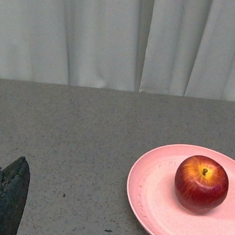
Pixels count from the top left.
**what move, relative to the hand itself, reaches the apple at pixel column 201, row 183**
0.113 metres right, then 0.204 metres down, then 0.204 metres forward.

**How far are the gripper fingertips from the plate at pixel column 156, row 212?**
0.340 metres.

